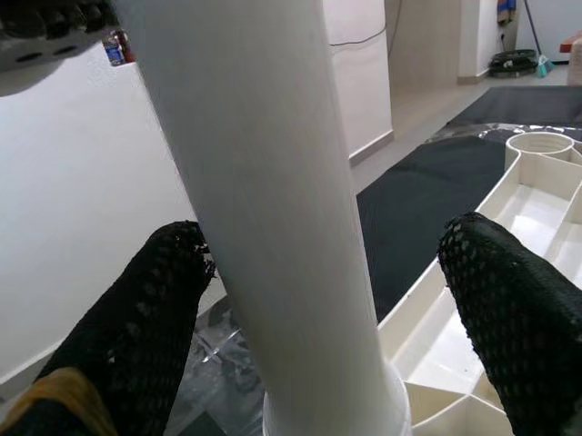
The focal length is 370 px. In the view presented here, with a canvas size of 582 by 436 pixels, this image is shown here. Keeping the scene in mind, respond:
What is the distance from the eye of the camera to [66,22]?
74mm

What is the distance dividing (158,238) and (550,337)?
3.08 inches

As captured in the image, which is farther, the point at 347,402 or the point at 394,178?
the point at 394,178

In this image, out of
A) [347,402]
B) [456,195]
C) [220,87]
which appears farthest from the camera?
[456,195]

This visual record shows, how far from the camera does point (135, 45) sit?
0.218 ft

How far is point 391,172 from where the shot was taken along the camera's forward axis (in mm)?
407

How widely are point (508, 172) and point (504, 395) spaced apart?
0.312m

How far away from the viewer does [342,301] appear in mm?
86

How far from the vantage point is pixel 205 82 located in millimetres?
62

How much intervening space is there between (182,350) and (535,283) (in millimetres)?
70

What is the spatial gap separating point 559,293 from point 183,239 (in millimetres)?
74

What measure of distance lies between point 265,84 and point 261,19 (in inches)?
0.40

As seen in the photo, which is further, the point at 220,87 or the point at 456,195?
the point at 456,195

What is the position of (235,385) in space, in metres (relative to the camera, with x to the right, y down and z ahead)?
(-0.028, 0.092, 0.194)

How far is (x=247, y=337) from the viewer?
9.3 centimetres

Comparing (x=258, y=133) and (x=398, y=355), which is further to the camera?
(x=398, y=355)

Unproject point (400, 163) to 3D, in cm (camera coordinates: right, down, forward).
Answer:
(12.8, -5.6, 42.5)

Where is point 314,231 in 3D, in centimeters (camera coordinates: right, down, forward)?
(0.5, 0.4, 7.4)

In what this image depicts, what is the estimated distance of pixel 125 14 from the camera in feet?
0.209

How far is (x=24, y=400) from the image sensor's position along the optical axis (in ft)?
0.174

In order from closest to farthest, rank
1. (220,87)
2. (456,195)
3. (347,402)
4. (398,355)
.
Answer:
(220,87), (347,402), (398,355), (456,195)

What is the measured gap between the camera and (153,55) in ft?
0.210

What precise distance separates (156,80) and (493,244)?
75 millimetres
